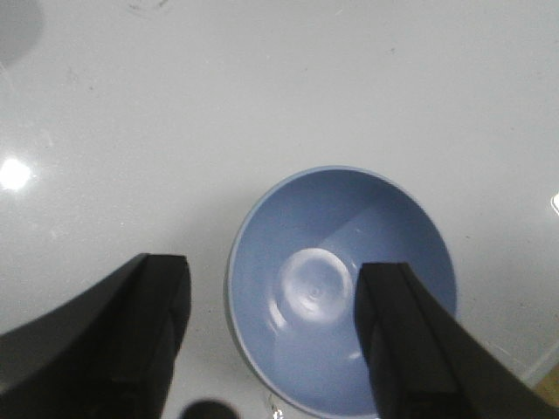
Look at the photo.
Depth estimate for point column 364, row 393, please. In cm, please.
22.6
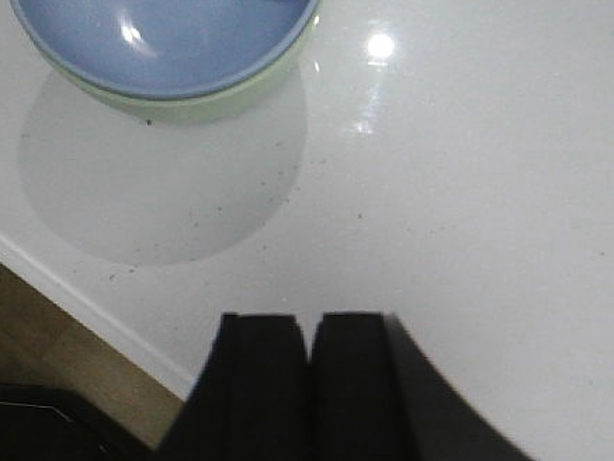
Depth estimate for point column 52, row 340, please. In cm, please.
107.1
